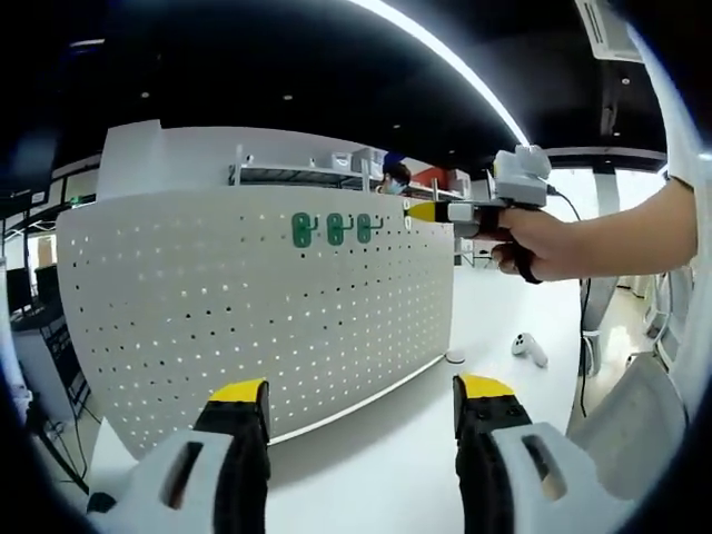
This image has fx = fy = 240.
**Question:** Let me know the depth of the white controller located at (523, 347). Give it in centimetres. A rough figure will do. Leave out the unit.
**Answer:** 47

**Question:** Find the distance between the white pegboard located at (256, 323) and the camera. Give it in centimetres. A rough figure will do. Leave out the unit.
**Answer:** 27

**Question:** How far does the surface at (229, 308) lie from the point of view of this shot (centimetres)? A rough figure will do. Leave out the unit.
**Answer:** 25

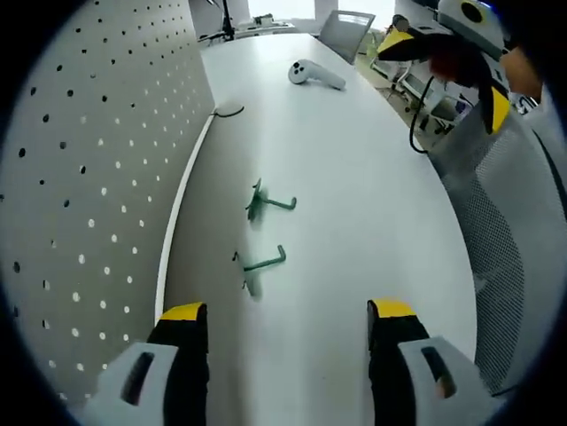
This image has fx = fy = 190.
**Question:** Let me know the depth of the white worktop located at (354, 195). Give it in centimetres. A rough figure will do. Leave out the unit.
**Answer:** 19

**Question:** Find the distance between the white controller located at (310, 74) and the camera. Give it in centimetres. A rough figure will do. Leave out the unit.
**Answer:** 32

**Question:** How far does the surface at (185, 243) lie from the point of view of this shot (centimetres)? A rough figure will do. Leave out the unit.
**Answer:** 18

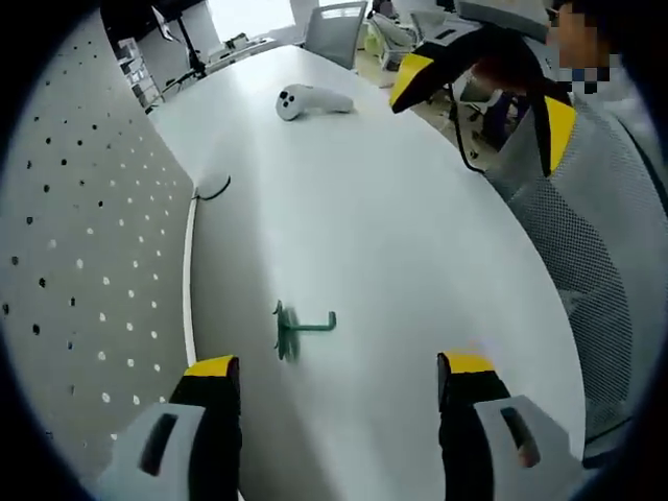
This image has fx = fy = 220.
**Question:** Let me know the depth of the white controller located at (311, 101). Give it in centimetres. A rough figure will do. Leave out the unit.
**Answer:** 29

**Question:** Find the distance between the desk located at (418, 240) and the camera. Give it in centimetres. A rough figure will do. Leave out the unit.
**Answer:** 19

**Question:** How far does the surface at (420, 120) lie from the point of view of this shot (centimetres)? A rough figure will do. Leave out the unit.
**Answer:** 28

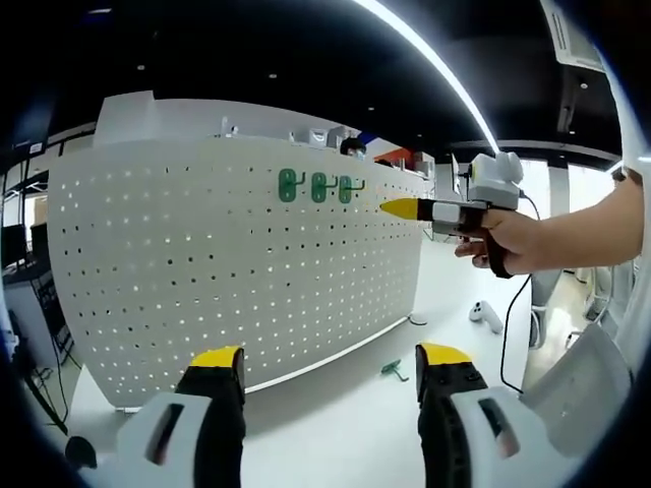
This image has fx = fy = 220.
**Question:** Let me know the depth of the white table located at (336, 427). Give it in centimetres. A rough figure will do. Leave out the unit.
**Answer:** 22

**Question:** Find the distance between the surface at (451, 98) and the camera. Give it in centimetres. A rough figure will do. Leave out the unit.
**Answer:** 233

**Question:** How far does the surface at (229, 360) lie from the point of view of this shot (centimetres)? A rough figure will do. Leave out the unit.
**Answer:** 8

